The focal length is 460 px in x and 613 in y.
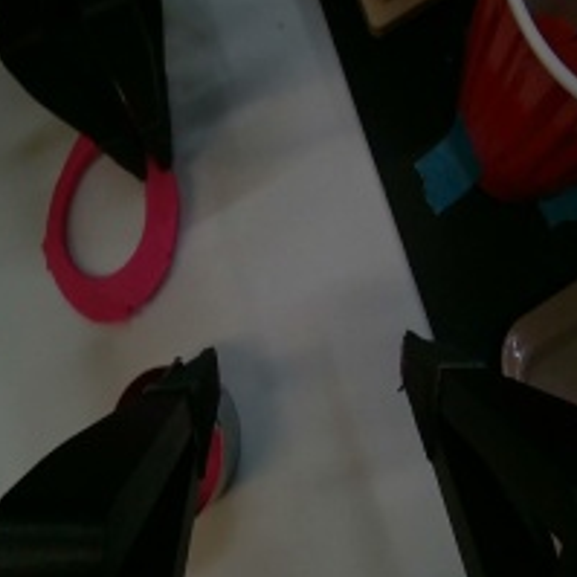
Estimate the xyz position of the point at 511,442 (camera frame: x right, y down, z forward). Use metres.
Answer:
(0.043, 0.022, 0.086)

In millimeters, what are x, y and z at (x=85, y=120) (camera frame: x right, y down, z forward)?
(-93, -58, 209)

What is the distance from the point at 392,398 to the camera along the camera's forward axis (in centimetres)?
21.5

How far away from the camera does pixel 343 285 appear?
0.738 feet

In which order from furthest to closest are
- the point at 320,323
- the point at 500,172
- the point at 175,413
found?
the point at 320,323 → the point at 500,172 → the point at 175,413

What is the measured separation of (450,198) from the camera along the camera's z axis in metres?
0.225

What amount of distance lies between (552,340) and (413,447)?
0.073m

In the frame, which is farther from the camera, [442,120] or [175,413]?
[442,120]

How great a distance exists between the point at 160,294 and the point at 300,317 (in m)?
0.073

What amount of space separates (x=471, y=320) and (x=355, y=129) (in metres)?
0.092

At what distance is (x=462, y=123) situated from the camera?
207 mm

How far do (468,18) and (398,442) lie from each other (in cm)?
16.5

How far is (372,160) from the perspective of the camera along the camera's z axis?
0.232 meters

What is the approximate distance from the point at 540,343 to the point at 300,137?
13.7cm

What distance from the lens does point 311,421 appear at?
21.8 centimetres

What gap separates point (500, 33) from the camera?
5.71 inches

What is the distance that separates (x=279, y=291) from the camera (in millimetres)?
228

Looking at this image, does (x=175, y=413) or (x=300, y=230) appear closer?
(x=175, y=413)

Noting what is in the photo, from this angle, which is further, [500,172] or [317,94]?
[317,94]

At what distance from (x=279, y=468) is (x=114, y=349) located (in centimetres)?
9.7

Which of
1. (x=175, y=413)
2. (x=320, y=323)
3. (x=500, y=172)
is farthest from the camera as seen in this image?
(x=320, y=323)

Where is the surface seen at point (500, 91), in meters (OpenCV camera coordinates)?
(0.073, -0.051, 0.158)

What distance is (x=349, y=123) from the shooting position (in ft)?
0.773
